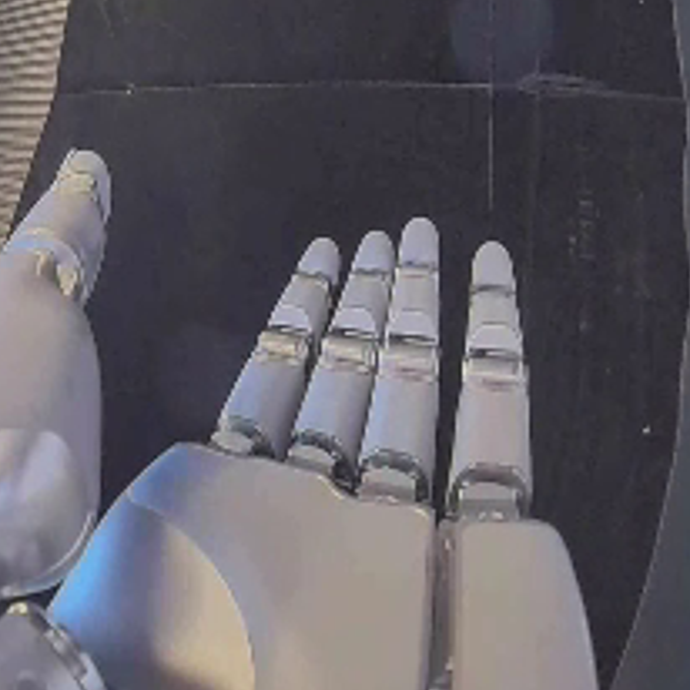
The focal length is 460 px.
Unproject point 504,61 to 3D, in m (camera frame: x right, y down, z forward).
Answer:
(0.290, -0.357, 0.704)

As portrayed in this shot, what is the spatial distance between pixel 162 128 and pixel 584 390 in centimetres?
86.2

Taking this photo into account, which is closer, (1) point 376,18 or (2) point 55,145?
(1) point 376,18

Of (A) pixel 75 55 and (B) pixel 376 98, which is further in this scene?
(A) pixel 75 55

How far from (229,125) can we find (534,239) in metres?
0.57

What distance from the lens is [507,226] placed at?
28.25 inches

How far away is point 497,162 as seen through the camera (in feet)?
2.36

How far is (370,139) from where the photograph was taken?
2.444 feet

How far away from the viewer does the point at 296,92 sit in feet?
2.52

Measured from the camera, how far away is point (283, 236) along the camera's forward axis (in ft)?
2.54

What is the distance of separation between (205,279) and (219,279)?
0.03 meters

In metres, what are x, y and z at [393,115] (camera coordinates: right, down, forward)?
(0.093, -0.302, 0.737)

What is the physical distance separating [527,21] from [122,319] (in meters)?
0.89

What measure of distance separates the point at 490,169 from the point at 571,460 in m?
0.37

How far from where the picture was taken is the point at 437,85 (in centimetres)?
72.2

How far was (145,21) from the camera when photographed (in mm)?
848

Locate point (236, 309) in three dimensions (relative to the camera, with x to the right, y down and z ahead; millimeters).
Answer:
(-189, -48, 788)

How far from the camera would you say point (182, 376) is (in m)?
0.80

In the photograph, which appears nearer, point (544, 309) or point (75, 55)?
point (544, 309)

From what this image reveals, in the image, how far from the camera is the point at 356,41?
0.75 meters

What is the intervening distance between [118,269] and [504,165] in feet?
2.43
